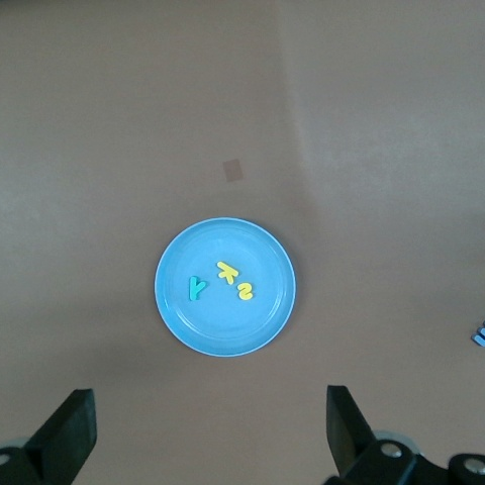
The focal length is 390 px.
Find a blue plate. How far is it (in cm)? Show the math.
Position in the image: (224, 285)
Endpoints: (155, 287), (295, 287)
Span in the image = 295 - 155 = 140 px
Physical span ≈ 19.9 cm
Distance = focal length * physical span / span in the image = 390 * 19.9 / 140 = 55.4 cm
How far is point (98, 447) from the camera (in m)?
0.59
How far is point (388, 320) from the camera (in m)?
0.57
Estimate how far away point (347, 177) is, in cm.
56.2
